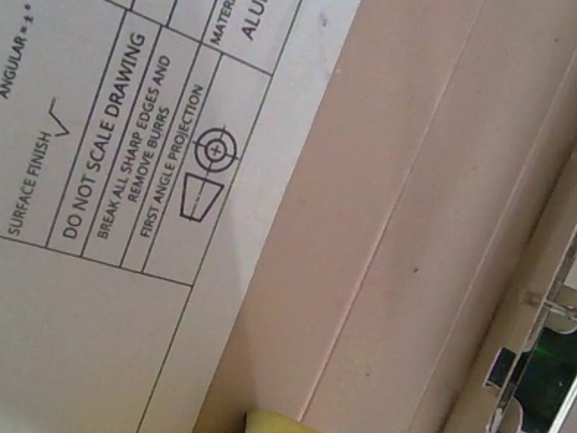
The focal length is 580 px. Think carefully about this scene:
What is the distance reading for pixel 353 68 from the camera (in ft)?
0.275

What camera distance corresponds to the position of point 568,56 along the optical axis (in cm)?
10.1

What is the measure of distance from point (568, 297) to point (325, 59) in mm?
65

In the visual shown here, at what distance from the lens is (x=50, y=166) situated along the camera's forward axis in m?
0.069

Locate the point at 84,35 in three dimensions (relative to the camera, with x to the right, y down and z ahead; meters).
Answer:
(-0.024, -0.021, 0.067)

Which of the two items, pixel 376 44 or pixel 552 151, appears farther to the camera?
pixel 552 151

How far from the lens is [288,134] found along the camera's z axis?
8.2 cm

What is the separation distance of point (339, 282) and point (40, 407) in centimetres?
4.8

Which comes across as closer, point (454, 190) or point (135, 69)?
point (135, 69)

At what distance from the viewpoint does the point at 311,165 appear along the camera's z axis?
0.279 ft

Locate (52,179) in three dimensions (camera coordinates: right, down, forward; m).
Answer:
(-0.029, -0.005, 0.069)

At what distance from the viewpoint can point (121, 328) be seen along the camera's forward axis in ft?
0.256

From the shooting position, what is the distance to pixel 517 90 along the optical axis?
9.8 centimetres

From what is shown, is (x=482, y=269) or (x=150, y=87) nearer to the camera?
(x=150, y=87)

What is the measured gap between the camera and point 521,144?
10.2 centimetres

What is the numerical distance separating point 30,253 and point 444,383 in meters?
0.078

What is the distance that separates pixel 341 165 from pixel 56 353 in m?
0.048

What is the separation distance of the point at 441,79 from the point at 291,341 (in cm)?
4.7

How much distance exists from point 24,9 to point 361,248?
58 millimetres

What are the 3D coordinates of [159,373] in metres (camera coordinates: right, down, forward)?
(-0.019, 0.023, 0.083)

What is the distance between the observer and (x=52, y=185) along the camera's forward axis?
6.9 cm
